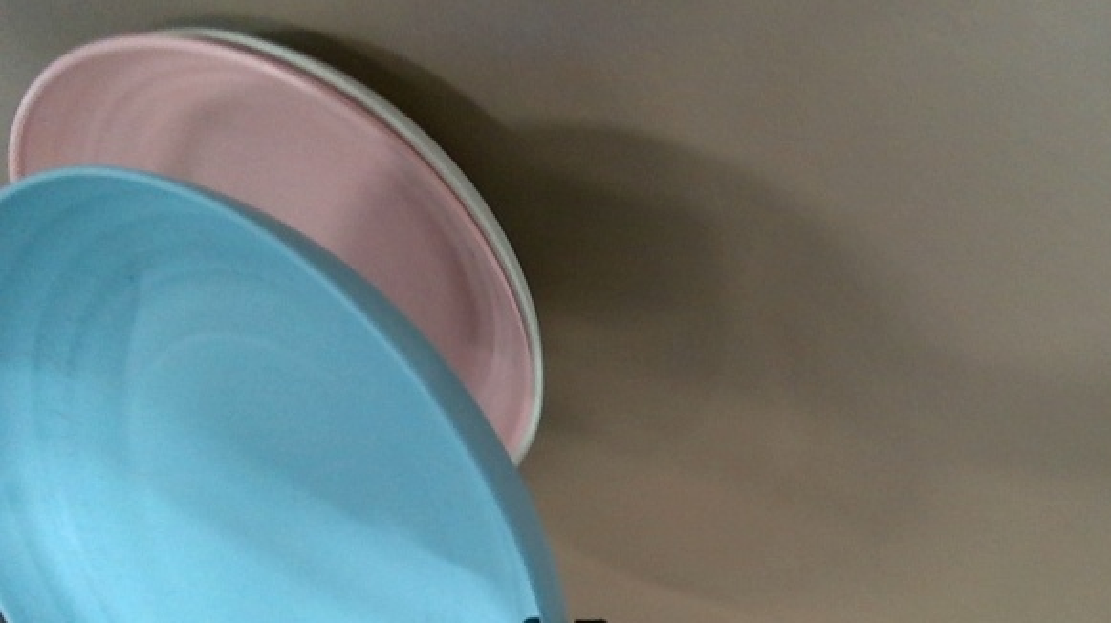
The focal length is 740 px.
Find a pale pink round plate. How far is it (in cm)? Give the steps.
Position in the image: (249, 125)
Endpoints: (55, 61), (537, 331)
Apparent span = sqrt((537 - 55)^2 + (331 - 61)^2) = 552 px
Physical span ≈ 16.3 cm
Depth = focal length * physical span / apparent span = 740 * 16.3 / 552 = 21.9 cm
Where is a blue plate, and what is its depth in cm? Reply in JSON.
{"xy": [274, 539], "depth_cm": 21.0}
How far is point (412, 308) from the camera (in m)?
0.261
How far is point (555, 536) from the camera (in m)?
0.350
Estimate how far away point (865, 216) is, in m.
0.214
